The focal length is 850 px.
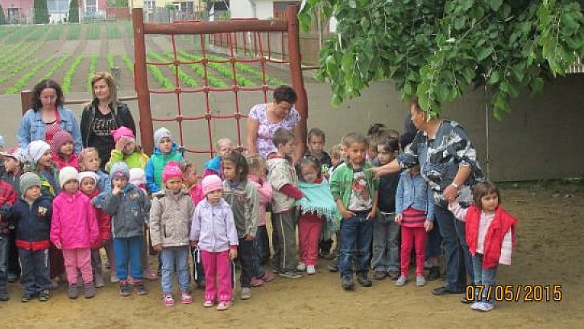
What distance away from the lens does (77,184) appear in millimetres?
6423

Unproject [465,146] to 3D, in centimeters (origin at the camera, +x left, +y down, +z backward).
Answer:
(-121, -12, -593)

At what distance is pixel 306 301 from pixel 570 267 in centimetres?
229

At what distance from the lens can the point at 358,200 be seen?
663 cm

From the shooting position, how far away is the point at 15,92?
14.2 meters

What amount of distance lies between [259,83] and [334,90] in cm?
704

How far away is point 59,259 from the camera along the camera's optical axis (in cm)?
683

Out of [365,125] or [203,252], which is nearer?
[203,252]

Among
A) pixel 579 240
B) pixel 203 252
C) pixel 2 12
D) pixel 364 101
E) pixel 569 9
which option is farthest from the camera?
pixel 2 12

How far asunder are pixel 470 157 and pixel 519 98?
564 cm

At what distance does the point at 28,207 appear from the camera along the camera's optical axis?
21.0 feet

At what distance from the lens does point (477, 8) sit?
5.92m

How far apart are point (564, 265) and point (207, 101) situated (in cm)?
395

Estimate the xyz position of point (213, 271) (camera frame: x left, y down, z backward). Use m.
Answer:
(0.57, 0.79, -6.25)

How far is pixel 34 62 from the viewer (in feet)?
69.6

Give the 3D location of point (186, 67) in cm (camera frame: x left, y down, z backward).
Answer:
(234, -216, -1888)

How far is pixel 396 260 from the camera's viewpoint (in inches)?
271

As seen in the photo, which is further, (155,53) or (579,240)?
(155,53)

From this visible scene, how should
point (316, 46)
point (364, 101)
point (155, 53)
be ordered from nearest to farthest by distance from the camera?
point (364, 101), point (316, 46), point (155, 53)

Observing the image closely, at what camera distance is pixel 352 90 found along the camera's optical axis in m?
6.26

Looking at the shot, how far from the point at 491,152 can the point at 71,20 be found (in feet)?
127

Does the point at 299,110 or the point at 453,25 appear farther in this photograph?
the point at 299,110

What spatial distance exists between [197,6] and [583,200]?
40276mm
